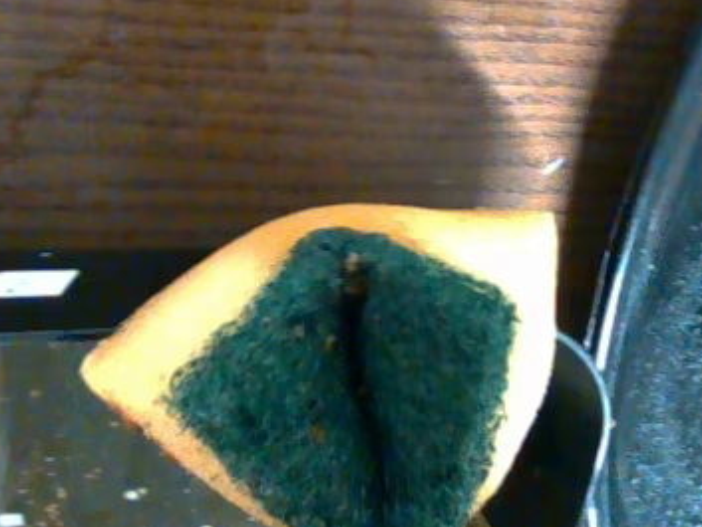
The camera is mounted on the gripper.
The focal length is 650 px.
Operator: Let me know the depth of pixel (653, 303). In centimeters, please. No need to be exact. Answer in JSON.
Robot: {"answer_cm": 14}
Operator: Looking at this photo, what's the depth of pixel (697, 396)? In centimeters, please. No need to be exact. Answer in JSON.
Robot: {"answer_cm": 15}
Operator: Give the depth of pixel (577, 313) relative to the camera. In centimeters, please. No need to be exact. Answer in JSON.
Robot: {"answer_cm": 14}
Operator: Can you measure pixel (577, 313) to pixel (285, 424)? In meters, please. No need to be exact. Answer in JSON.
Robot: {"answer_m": 0.10}
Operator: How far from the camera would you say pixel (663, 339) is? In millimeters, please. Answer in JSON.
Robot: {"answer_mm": 144}
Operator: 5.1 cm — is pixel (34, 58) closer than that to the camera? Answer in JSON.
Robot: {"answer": false}
